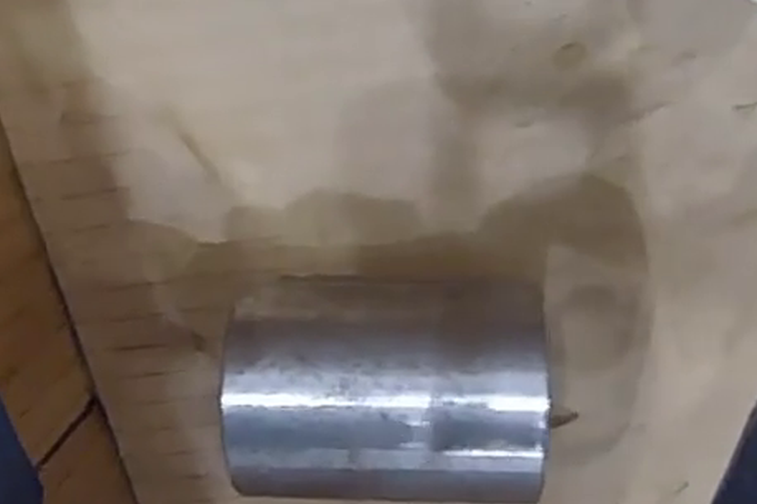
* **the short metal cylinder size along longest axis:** 5.2cm
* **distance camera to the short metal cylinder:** 12.4cm
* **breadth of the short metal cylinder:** 3.6cm
